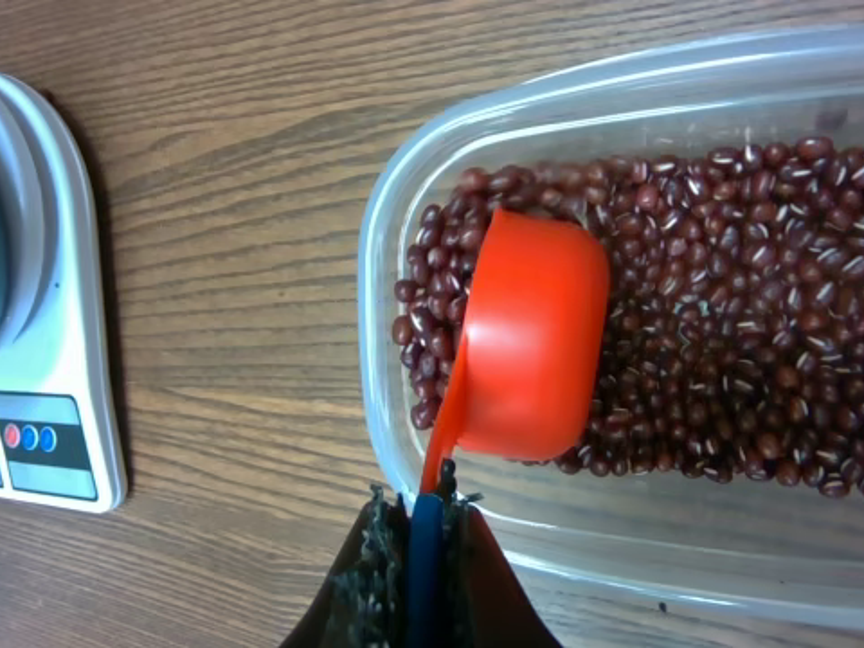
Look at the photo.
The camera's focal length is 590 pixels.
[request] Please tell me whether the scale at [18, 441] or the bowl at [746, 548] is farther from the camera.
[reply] The scale
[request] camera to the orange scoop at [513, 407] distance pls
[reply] 13.4 cm
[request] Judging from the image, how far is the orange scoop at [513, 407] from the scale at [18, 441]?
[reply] 28.9 cm
